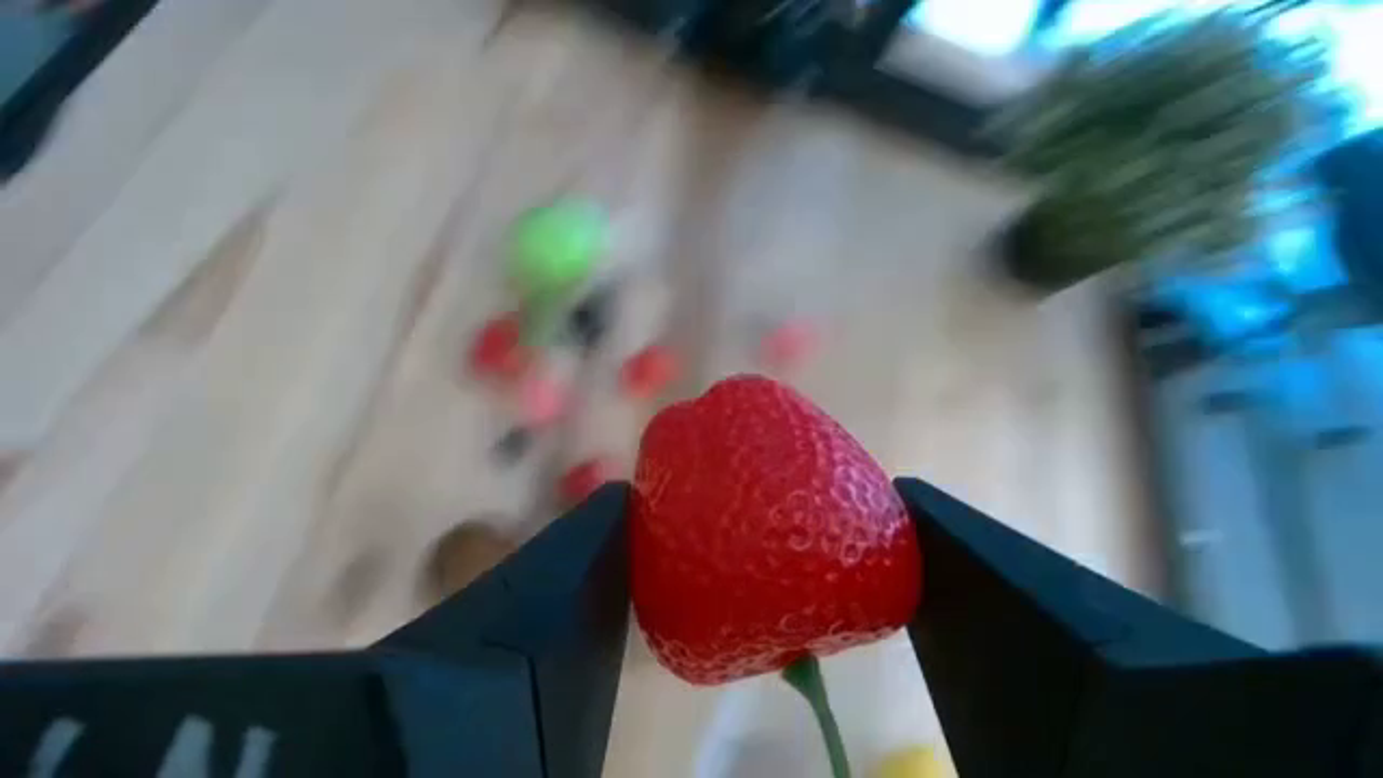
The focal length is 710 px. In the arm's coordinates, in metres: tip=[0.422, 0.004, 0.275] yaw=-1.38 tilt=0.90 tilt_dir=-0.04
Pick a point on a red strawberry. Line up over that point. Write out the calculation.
Red strawberry: pixel (761, 530)
Spot straight below the gripper: (772, 508)
Offset right in the image ≈ -0.009 m
Offset up in the image ≈ -0.010 m
Image right, in the arm's axes = (cos(yaw), sin(yaw)) = (cos(-1.38), sin(-1.38)) = (0.190, -0.982)
Image up, in the arm's axes = (-sin(yaw), cos(yaw)) = (0.982, 0.190)
Move = offset right · image right + offset up · image up = -0.009 · (0.190, -0.982) + (-0.010) · (0.982, 0.190) = (-0.012, 0.007) m
Target = tip + move = (0.422, 0.004) + (-0.012, 0.007) = (0.410, 0.011) m
Length of the move = √((-0.012)² + 0.007²) = 0.014 m
Lined up to begin with (within 0.02 m)? 0.014 < 0.02, so yes
